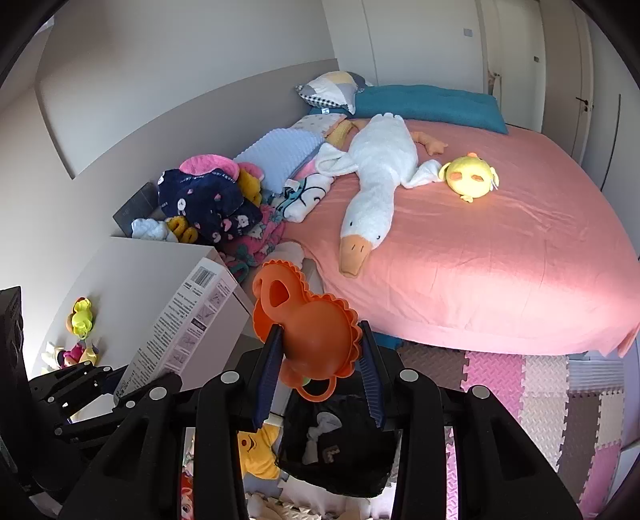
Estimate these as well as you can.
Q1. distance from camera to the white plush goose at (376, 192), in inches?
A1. 26.4in

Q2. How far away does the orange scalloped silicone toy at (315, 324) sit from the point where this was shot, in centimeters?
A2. 10.8cm

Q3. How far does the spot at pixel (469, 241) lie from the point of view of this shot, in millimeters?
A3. 617mm

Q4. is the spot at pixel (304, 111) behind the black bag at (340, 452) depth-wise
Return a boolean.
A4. true

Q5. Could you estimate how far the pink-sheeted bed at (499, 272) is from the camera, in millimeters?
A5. 548mm

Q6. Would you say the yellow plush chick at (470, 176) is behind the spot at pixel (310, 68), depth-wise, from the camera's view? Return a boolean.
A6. false

